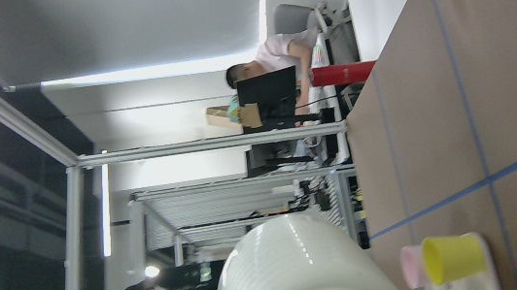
How long is the cup @ column 452, row 258 in reality? Use centimeters. Tell me briefly.

Roughly 9.8 centimetres.

Looking at the cup @ column 452, row 258, how wide is it? Use centimeters. Tell me briefly.

Maybe 6.6 centimetres.

Where along the depth axis is the cup @ column 452, row 258, counting from the camera? Use centimeters. Tell me briefly.

Looks like 70.5 centimetres.

